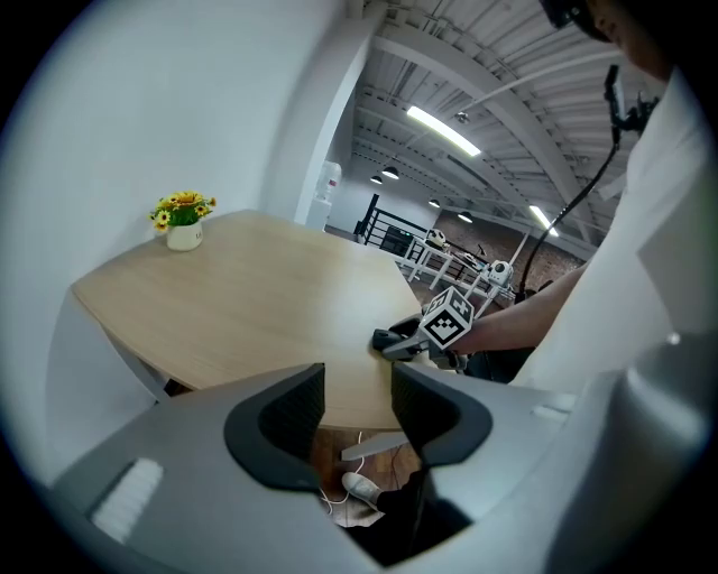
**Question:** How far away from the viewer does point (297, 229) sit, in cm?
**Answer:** 90.2 centimetres

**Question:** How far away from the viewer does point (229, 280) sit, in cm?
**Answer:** 36.4 centimetres

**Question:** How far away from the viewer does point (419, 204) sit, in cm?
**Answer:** 545.2 centimetres

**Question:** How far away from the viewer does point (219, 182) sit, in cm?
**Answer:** 57.5 centimetres

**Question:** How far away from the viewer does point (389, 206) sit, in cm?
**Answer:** 550.2 centimetres

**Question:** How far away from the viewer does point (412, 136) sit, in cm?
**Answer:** 331.2 centimetres

